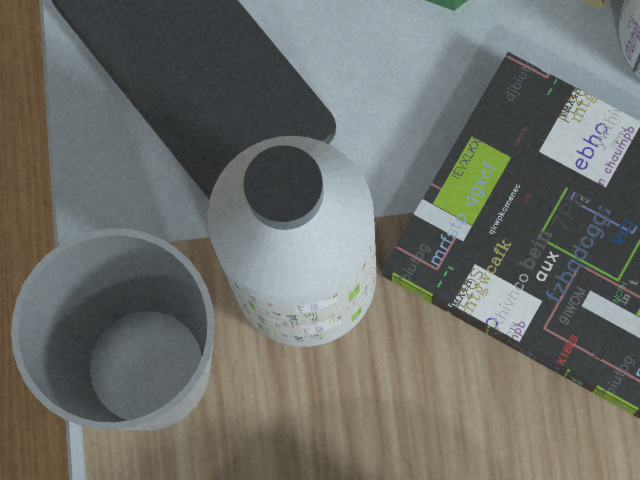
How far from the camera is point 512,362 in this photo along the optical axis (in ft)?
2.76

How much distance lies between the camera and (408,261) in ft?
2.74

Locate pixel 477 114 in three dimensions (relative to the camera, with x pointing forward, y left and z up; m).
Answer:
(0.849, -0.074, 0.059)

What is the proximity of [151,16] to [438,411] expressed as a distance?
23.4 centimetres

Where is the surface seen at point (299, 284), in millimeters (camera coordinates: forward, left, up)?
(724, 8, -18)

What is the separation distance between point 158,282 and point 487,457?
0.17 m

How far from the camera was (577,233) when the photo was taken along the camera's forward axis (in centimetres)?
83.5

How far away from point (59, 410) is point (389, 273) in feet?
0.59

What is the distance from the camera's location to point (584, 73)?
87.1 centimetres

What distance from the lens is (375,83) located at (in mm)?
874

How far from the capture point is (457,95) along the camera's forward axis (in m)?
0.87

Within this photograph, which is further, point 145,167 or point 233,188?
point 145,167

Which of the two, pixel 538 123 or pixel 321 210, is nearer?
pixel 321 210

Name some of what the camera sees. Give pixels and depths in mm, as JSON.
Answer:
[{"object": "cup", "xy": [115, 331], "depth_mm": 847}]

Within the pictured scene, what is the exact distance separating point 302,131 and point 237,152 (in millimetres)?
32

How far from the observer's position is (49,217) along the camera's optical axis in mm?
1763

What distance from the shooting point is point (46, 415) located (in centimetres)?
172.0

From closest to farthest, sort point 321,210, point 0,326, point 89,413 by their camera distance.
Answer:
point 321,210, point 89,413, point 0,326
